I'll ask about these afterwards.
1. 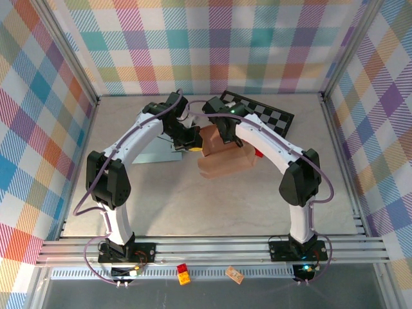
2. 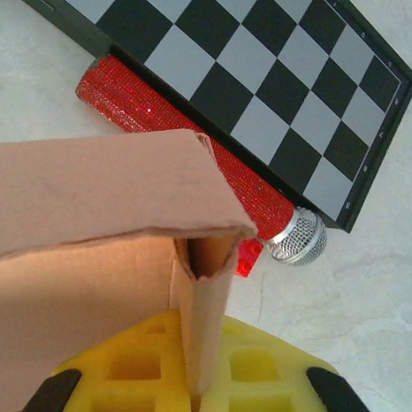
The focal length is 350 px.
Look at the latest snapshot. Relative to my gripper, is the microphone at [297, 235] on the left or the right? Right.
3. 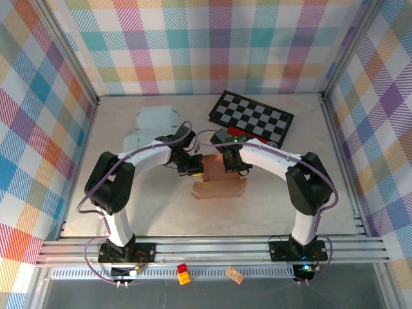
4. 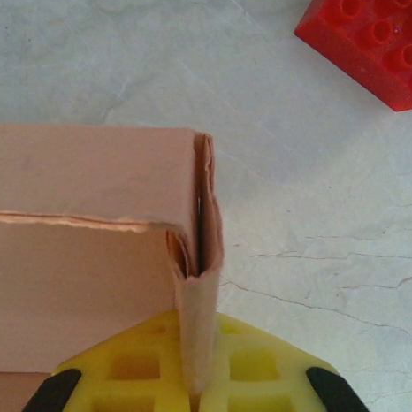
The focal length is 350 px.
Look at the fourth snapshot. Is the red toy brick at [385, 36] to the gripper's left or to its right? Right.
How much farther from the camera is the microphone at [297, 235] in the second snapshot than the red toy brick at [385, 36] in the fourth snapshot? 5.5 inches.
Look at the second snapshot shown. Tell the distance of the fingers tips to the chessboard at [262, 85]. 9.0 inches.
